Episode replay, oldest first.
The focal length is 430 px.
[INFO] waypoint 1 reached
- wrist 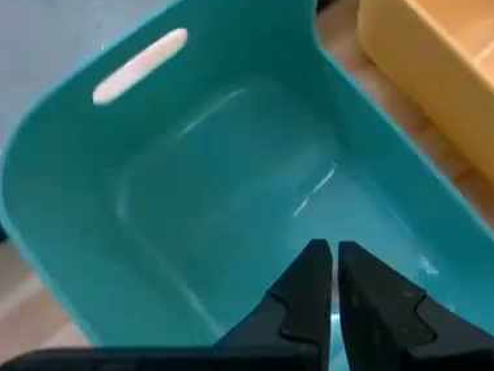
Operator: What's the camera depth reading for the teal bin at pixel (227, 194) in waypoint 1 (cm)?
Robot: 22.9
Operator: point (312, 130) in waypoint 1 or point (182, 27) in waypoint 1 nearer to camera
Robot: point (182, 27) in waypoint 1
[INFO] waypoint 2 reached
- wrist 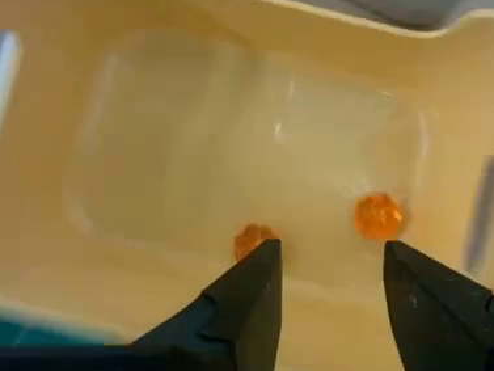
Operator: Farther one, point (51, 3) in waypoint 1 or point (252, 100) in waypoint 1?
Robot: point (51, 3) in waypoint 1
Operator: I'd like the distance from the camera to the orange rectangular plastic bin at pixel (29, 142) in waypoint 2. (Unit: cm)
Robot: 19.4
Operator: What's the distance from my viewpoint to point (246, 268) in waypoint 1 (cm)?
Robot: 22.2
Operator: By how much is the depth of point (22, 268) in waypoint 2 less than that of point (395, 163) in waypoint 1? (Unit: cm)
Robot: 3.1
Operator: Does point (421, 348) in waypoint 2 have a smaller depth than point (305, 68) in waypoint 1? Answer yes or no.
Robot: yes
